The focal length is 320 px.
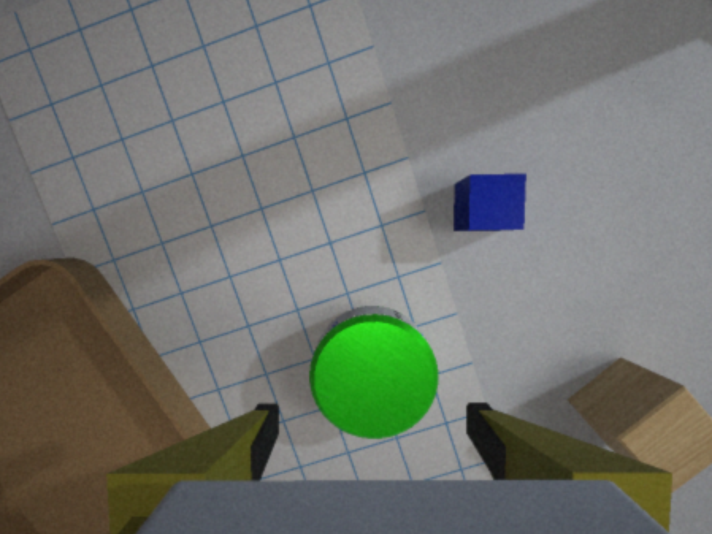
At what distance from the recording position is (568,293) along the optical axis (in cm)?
23.9

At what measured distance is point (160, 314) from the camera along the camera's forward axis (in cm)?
24.2

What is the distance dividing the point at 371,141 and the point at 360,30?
7.4 centimetres

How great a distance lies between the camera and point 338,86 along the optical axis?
0.745 feet

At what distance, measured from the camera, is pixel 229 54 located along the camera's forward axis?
22.6 centimetres

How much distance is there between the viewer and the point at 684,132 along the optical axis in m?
0.228

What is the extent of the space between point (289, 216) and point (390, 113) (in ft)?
0.334

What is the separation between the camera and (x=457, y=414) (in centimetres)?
24.6

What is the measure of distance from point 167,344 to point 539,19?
0.352 meters

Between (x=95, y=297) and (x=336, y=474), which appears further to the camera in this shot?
(x=336, y=474)

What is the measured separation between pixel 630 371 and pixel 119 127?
0.398 m

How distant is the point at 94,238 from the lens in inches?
9.38

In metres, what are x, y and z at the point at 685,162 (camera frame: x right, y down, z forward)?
(0.230, -0.073, 0.230)

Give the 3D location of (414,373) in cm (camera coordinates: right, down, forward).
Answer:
(3.7, 6.8, 20.8)

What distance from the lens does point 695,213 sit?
0.233m
